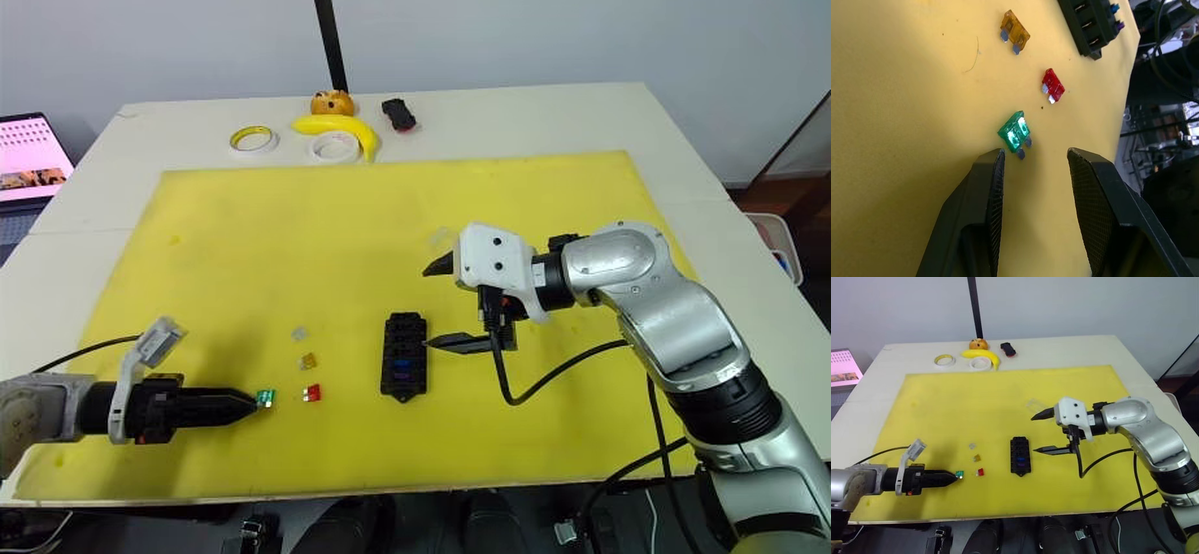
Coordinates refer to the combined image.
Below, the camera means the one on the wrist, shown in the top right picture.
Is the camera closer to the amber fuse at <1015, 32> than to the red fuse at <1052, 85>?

Yes

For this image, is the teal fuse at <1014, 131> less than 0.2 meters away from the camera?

Yes

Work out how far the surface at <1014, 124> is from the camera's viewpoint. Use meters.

0.108 meters

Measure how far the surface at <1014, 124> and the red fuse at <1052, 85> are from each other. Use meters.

0.052 meters

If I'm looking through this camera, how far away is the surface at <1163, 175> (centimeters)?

27.5 centimeters

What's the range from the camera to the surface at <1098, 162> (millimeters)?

76 millimeters

